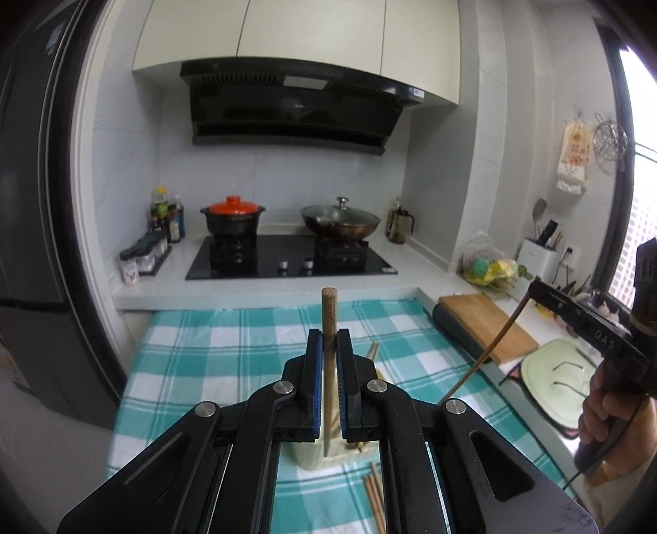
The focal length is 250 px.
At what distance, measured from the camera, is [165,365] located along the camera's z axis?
1.553ft

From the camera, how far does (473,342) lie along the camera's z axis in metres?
0.578

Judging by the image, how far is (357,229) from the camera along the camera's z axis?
0.907 meters

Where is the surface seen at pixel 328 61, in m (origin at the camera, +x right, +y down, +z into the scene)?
(0.008, -0.691, 0.621)

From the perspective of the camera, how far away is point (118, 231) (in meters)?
0.617

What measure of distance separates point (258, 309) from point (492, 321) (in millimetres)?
708

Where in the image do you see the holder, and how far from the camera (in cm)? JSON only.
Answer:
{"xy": [312, 458], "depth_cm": 29.9}

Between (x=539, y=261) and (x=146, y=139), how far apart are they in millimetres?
1609

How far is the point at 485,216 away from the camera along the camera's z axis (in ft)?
2.999

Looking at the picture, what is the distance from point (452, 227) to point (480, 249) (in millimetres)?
151

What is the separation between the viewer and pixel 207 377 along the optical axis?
1.556 feet

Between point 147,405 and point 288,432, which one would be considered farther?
point 147,405

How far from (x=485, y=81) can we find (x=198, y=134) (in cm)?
120.2

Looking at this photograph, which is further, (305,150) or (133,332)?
(305,150)

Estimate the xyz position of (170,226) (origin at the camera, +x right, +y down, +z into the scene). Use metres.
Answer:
(-0.678, -0.198, 0.944)

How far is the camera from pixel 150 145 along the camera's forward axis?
783mm

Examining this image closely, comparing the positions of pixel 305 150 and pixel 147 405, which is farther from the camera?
pixel 305 150

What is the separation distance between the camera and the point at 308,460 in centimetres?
30.6
